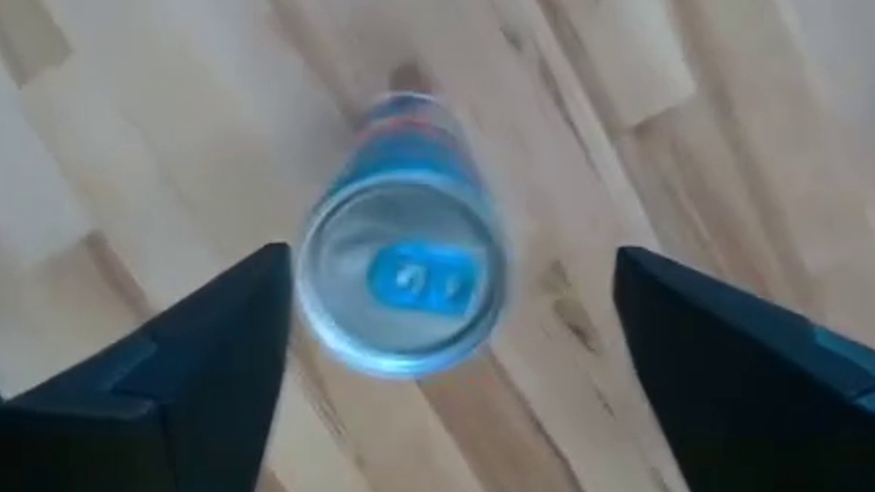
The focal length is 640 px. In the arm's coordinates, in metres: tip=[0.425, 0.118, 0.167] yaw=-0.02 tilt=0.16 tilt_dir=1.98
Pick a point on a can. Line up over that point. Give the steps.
Can: pixel (404, 247)
Spot straight below the gripper: (466, 209)
Error right in the picture ≈ -0.014 m
Error up in the picture ≈ -0.009 m
Picture right, in the arm's axes = (cos(yaw), sin(yaw)) = (cos(-0.02), sin(-0.02)) = (1.000, -0.020)
Picture up, in the arm's axes = (-sin(yaw), cos(yaw)) = (0.020, 1.000)
Move = error right × picture right + error up × picture up = -0.014 × (1.000, -0.020) + (-0.009) × (0.020, 1.000) = (-0.014, -0.009) m
Target = tip + move = (0.425, 0.118) + (-0.014, -0.009) = (0.411, 0.109) m
Length of the move = √((-0.014)² + (-0.009)²) = 0.017 m
Lined up already (within 0.02 m)? 0.017 < 0.02, so yes
